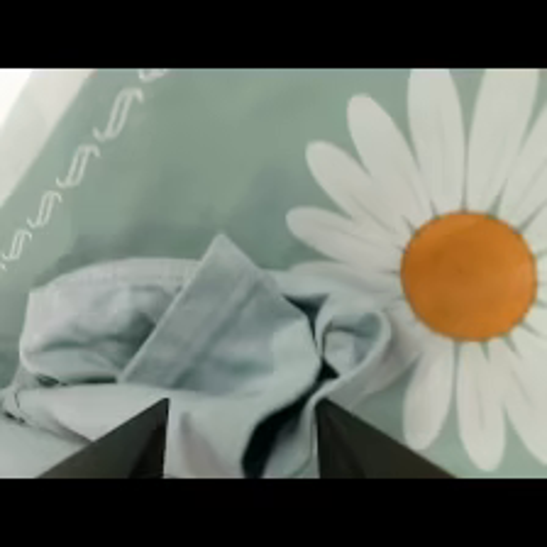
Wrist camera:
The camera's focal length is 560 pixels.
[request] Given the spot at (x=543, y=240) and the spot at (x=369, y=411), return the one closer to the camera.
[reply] The spot at (x=543, y=240)
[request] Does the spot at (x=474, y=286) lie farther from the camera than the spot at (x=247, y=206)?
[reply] No
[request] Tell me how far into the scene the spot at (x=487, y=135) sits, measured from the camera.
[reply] Approximately 6.1 in
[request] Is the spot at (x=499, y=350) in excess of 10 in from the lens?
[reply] No
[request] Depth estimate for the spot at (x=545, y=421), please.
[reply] Approximately 6.3 in
